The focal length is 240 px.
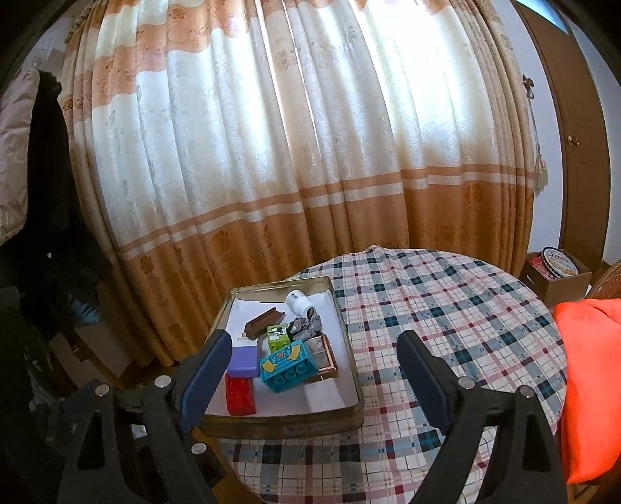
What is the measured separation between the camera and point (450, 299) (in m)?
0.37

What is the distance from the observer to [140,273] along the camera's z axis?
84.3cm

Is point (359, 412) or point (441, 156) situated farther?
point (441, 156)

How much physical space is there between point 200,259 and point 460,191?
990 mm

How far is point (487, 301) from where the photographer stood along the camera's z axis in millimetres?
331

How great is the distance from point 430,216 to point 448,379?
0.77 metres

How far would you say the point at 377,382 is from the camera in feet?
0.88

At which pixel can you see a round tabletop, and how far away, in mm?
[446, 322], 327 mm

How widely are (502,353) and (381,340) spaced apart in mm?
185

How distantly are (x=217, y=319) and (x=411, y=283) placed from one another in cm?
36.9

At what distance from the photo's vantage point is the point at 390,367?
0.931 feet

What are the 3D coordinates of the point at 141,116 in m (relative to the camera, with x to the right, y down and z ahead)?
(-0.637, -0.560, 0.578)

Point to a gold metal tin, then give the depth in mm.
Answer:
(287,425), 194 mm

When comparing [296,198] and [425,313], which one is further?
[296,198]

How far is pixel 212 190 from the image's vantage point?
740 millimetres

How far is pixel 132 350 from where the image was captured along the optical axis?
40.99 inches

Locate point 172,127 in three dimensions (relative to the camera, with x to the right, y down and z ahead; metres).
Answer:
(-0.493, -0.492, 0.623)

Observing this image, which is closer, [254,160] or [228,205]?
[254,160]

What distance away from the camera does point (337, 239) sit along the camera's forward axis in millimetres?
766
